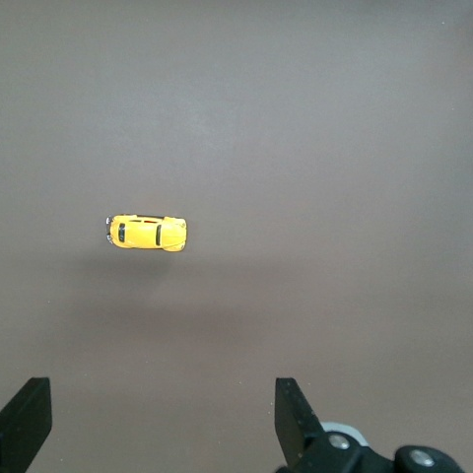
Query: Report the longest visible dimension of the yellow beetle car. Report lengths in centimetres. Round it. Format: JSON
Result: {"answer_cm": 11}
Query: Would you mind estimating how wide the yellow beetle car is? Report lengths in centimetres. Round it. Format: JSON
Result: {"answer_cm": 4}
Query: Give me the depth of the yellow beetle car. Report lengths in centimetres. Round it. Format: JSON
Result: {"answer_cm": 52}
